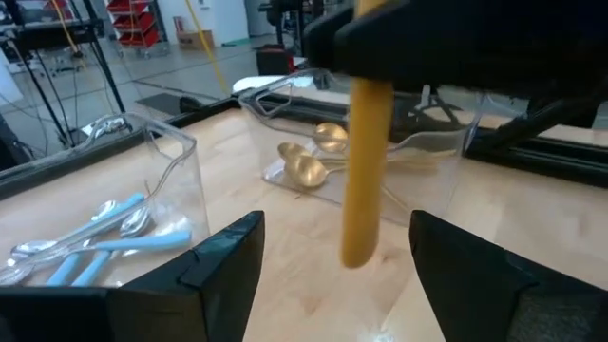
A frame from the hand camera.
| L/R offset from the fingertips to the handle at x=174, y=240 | 14 centimeters to the left |
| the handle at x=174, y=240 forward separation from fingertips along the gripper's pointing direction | 17 centimeters |
